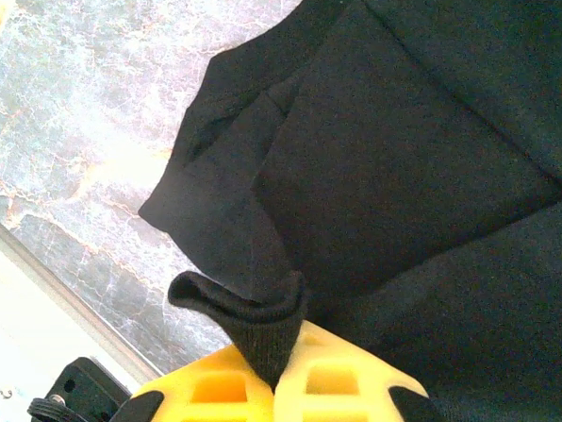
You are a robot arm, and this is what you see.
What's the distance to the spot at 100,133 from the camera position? roughly 21.1 centimeters
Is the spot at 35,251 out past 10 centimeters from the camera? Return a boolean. true
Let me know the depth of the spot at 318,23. roughly 16.9 centimeters
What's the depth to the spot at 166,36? roughly 19.4 centimeters
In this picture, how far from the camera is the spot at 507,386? roughly 15.6 centimeters
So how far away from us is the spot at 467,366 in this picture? roughly 15.9 centimeters
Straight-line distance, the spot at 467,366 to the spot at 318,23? roughly 16.5 centimeters
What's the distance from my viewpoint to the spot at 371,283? roughly 17.3 centimeters
